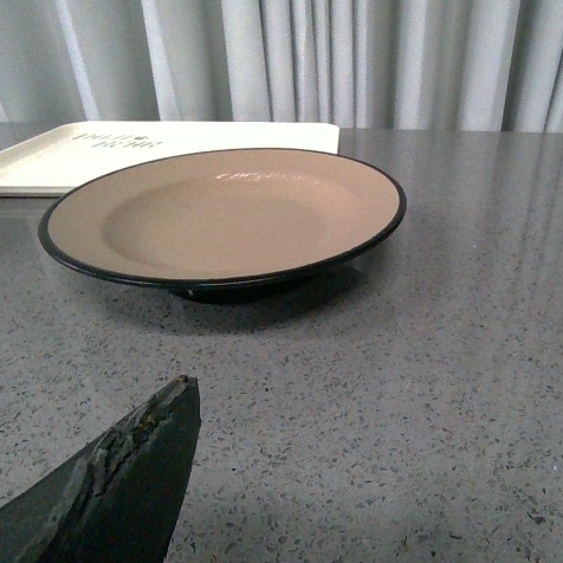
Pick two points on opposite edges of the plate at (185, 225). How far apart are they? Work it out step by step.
Real size ≈ 21.2 cm
Opposite edges: (46, 250), (402, 190)
Apparent size = √((402 − 46)² + (250 − 190)²) = 361 px
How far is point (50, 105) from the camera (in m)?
0.743
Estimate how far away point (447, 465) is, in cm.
18.6
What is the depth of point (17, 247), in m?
0.353
